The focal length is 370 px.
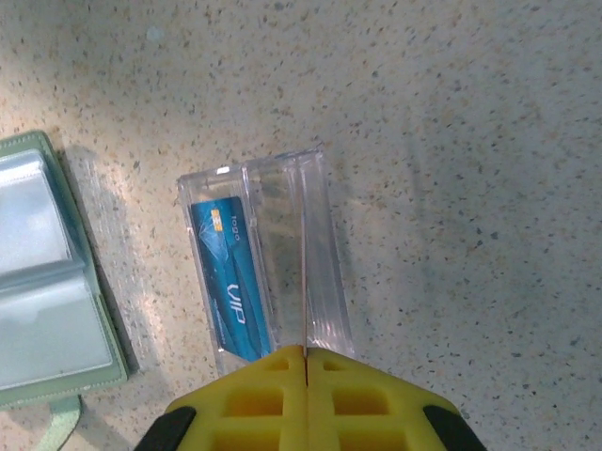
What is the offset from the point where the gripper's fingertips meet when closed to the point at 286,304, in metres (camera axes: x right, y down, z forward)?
(-0.011, 0.010, 0.124)

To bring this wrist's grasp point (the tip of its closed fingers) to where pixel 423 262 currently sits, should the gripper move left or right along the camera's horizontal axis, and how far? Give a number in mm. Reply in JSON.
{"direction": "right", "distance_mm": 67}

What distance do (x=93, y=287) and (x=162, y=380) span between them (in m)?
0.071

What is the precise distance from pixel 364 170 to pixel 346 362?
14.0 cm

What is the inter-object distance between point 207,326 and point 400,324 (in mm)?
115

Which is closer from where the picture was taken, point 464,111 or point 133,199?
point 464,111

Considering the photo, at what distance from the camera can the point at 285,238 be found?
0.211 m

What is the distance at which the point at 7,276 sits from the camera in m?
0.216

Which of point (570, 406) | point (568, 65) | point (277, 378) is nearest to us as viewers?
point (277, 378)

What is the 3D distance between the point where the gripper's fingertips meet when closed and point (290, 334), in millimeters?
130

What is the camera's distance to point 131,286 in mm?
223

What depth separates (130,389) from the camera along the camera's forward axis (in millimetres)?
233

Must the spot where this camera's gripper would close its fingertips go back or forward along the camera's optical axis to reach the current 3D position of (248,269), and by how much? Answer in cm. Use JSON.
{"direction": "forward", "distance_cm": 7.7}

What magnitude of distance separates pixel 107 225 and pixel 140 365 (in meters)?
0.090

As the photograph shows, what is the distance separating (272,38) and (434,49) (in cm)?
8.6

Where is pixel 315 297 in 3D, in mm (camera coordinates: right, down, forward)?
(8, 40, 215)

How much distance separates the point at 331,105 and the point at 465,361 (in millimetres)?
165

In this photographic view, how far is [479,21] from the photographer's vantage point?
0.189m

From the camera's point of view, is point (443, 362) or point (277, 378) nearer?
point (277, 378)

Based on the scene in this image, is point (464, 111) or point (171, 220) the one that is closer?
point (464, 111)

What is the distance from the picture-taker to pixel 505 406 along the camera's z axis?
0.216 m

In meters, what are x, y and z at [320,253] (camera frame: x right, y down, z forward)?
(0.010, 0.014, 0.211)

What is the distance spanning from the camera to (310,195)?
0.207 meters

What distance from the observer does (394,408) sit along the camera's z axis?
6.4 cm

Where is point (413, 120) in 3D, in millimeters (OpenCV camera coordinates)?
(60, -59, 198)

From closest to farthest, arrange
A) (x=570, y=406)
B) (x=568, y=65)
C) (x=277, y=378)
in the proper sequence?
(x=277, y=378) < (x=568, y=65) < (x=570, y=406)

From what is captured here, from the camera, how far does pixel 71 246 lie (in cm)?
21.1
